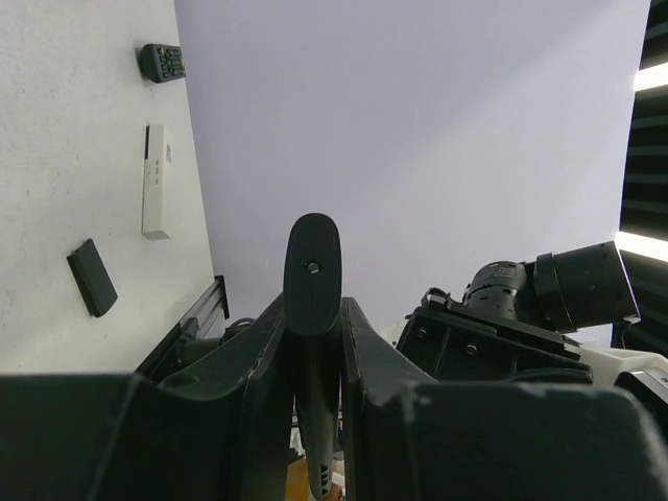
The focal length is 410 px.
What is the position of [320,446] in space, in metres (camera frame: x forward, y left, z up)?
(0.140, 0.004, -0.065)

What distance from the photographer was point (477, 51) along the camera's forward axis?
2.556ft

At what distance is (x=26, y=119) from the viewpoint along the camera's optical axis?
0.301 metres

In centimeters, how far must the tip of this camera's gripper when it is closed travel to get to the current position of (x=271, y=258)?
69.9

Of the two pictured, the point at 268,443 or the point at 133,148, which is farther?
the point at 133,148

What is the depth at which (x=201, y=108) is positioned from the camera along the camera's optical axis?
0.767 m

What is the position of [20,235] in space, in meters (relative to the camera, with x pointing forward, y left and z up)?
(0.284, 0.218, 0.014)

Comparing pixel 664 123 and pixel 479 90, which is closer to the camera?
pixel 479 90

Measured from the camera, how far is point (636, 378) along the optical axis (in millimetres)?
231

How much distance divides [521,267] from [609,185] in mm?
702

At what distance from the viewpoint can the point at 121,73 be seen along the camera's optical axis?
467 mm

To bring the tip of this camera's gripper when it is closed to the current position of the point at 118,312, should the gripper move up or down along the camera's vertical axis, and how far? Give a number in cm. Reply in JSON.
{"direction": "down", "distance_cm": 4.1}

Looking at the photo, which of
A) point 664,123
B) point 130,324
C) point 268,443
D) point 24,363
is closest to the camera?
point 268,443

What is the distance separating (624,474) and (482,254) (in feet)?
2.934

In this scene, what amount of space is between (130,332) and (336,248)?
40.1cm

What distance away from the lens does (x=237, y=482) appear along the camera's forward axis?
0.065 m

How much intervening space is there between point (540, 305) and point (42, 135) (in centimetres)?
40.0

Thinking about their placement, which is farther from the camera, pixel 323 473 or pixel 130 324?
pixel 130 324

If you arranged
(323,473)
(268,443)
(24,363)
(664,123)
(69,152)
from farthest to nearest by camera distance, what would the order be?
(664,123)
(69,152)
(24,363)
(323,473)
(268,443)

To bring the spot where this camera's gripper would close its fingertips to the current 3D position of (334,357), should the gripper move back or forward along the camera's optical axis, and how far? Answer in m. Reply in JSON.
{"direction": "back", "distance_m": 0.045}

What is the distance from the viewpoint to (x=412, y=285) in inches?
34.44

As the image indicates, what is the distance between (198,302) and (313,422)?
59.2 cm

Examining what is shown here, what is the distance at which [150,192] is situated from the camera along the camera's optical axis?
500mm

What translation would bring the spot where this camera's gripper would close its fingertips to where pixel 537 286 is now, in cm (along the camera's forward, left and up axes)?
(14.9, -15.5, -0.6)

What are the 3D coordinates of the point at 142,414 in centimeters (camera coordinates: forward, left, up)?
(3.6, 1.7, -1.4)

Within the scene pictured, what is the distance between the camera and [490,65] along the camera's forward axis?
786 millimetres

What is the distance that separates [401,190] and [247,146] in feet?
1.029
